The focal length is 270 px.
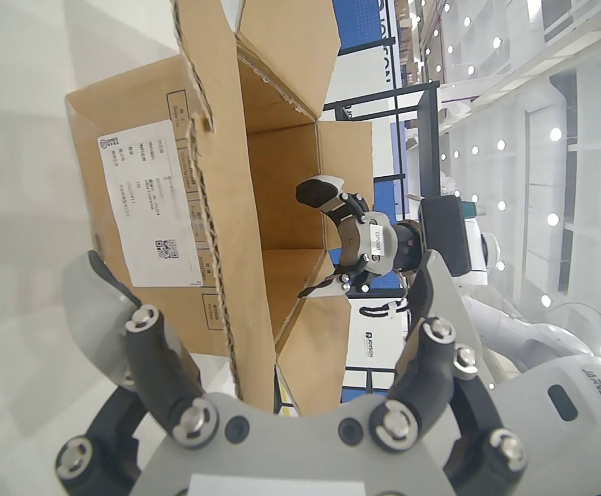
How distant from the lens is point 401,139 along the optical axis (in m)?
2.986

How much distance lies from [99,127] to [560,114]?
19.082 ft

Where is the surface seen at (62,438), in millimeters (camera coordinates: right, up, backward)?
(-189, -151, -192)

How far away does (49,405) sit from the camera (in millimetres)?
187

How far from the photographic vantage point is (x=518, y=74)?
11.955ft

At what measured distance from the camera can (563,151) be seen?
12.788 feet

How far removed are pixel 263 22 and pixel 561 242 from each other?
6.034 meters

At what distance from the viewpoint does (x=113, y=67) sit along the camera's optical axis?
0.247 metres

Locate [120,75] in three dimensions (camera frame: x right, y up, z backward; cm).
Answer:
(-12.9, 12.3, -17.7)

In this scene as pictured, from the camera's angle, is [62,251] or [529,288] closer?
[62,251]

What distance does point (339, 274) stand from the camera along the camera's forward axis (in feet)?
0.941

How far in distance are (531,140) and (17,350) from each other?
6.071m

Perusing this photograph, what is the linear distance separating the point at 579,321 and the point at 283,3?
19.351 feet

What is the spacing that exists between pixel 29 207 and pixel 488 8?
20.375 ft

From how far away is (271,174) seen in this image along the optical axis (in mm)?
450

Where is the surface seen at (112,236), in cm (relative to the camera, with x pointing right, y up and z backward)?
(-16.3, 1.0, -22.3)

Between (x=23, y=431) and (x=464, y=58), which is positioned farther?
(x=464, y=58)

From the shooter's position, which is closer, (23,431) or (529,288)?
(23,431)

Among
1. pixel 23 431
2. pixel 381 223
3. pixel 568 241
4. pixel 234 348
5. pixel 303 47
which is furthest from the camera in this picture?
pixel 568 241

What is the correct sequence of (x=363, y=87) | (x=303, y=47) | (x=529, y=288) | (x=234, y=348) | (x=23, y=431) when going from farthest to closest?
(x=529, y=288) → (x=363, y=87) → (x=303, y=47) → (x=23, y=431) → (x=234, y=348)

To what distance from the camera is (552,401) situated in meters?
0.385

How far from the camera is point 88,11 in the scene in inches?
8.61

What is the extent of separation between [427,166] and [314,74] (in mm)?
910
